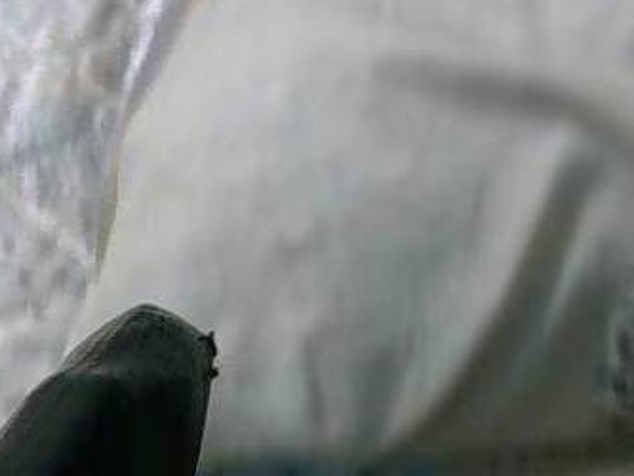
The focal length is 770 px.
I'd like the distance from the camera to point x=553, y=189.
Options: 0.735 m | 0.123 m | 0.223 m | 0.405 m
0.223 m
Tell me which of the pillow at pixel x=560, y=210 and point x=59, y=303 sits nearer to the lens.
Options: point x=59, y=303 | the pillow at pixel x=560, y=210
the pillow at pixel x=560, y=210
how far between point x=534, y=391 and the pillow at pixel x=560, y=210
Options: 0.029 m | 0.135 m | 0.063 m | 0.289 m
0.063 m
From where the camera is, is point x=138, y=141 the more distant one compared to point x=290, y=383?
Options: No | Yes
Yes
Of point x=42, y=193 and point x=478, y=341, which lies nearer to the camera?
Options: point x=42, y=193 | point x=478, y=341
point x=478, y=341
